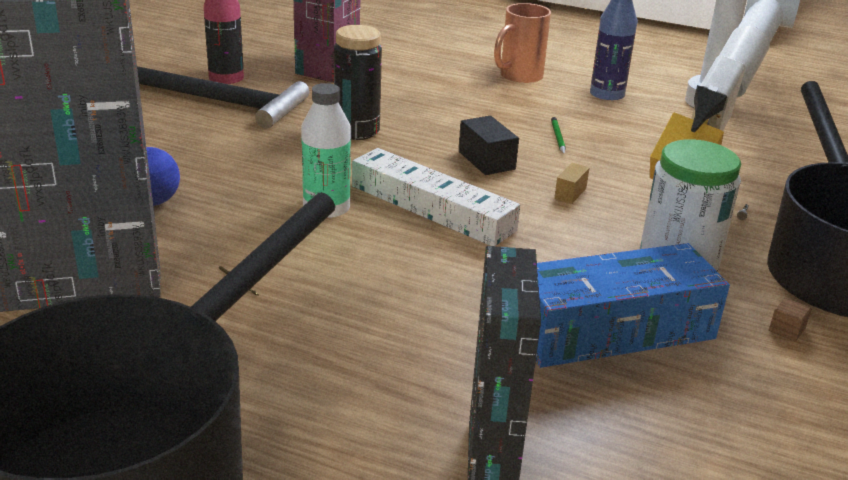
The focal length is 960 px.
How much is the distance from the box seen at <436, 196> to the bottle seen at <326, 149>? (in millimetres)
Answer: approx 134mm
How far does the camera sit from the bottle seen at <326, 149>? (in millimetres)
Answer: About 1051mm.
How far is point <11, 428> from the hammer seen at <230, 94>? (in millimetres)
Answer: About 686mm apart.
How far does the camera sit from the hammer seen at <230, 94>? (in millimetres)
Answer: 1336mm, roughly.
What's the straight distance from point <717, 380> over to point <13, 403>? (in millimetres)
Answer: It's about 603mm.
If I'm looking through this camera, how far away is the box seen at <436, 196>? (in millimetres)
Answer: I'd say 1081mm.
